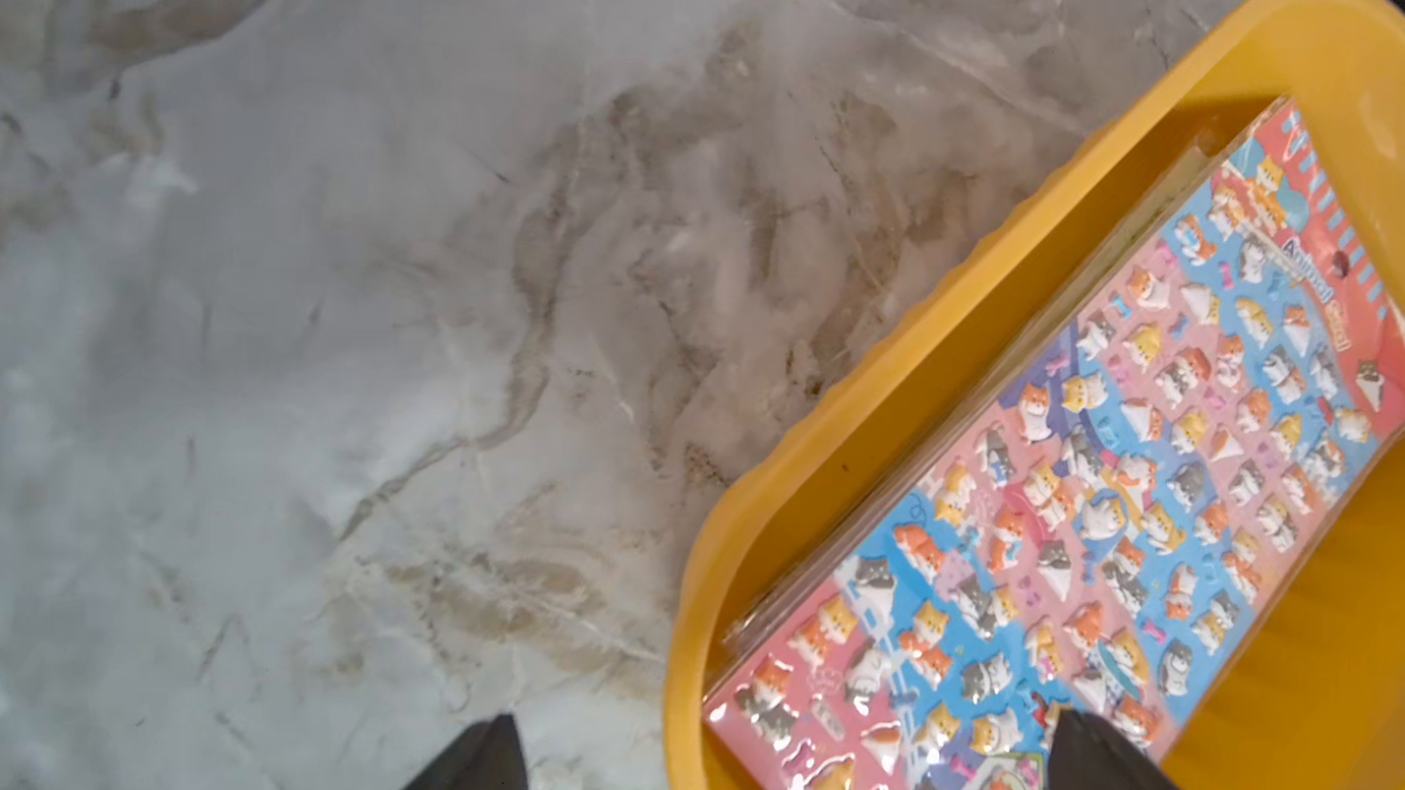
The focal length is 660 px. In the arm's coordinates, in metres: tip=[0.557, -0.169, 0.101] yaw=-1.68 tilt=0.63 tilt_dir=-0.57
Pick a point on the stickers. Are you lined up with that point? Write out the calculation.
Stickers: pixel (1082, 498)
Going straight down, the gripper lands at: (719, 648)
Error right in the picture ≈ 0.093 m
Error up in the picture ≈ 0.027 m
Picture right, in the arm's axes = (cos(yaw), sin(yaw)) = (cos(-1.68), sin(-1.68)) = (-0.109, -0.994)
Picture up, in the arm's axes = (-sin(yaw), cos(yaw)) = (0.994, -0.109)
Move = error right × picture right + error up × picture up = 0.093 × (-0.109, -0.994) + 0.027 × (0.994, -0.109) = (0.017, -0.095) m
New position = tip + move = (0.557, -0.169) + (0.017, -0.095) = (0.574, -0.264) m
Distance to move = √(0.017² + (-0.095)²) = 0.097 m
Lined up (within 0.02 m)? 0.097 ≥ 0.02, so no
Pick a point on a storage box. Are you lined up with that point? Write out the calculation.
Storage box: pixel (1336, 8)
Going straight down, the gripper lands at: (719, 648)
Error right in the picture ≈ 0.143 m
Error up in the picture ≈ 0.138 m
Picture right, in the arm's axes = (cos(yaw), sin(yaw)) = (cos(-1.68), sin(-1.68)) = (-0.109, -0.994)
Picture up, in the arm's axes = (-sin(yaw), cos(yaw)) = (0.994, -0.109)
Move = error right × picture right + error up × picture up = 0.143 × (-0.109, -0.994) + 0.138 × (0.994, -0.109) = (0.122, -0.157) m
New position = tip + move = (0.557, -0.169) + (0.122, -0.157) = (0.679, -0.326) m
Distance to move = √(0.122² + (-0.157)²) = 0.199 m
Lined up (within 0.02 m)? 0.199 ≥ 0.02, so no
